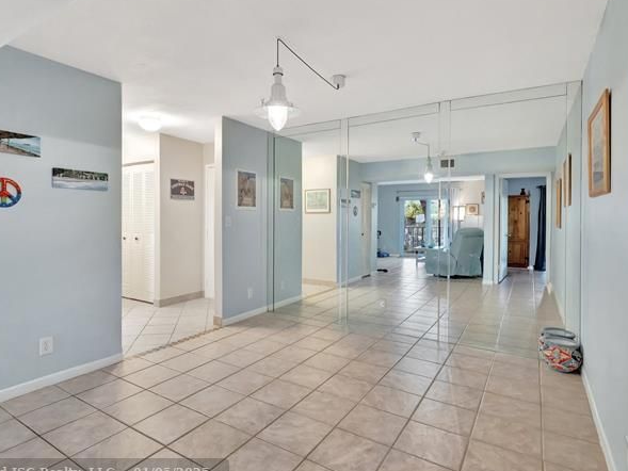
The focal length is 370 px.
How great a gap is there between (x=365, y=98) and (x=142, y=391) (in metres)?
3.40

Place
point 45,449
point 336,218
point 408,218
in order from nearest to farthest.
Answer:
point 45,449 → point 336,218 → point 408,218

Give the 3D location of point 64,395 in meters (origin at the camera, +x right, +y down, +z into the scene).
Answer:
(-1.84, 1.18, 2.71)

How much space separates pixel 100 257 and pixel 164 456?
1.85 meters

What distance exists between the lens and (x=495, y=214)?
6.98m

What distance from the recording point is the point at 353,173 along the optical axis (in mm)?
7106

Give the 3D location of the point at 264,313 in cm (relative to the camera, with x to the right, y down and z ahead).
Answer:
(-69, 107, 513)

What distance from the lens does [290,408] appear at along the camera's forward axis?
2582 mm

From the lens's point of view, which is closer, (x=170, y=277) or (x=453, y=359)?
(x=453, y=359)

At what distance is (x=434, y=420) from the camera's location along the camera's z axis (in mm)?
2481

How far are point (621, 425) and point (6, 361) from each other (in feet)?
12.2

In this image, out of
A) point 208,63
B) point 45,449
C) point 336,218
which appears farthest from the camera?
point 336,218

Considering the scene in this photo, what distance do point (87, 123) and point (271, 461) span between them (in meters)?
2.96

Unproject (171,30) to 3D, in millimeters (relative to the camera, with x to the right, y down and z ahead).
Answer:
(-954, -1370, 2353)

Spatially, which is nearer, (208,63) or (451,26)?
(451,26)

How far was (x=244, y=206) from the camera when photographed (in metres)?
4.85

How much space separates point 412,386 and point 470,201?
5847 millimetres

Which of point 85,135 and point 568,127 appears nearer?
point 85,135

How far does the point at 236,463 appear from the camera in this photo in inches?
79.4

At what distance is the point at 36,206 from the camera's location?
2740mm

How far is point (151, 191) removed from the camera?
5452 mm

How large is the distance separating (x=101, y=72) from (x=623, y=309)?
3.88 meters

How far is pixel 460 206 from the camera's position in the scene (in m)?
7.56
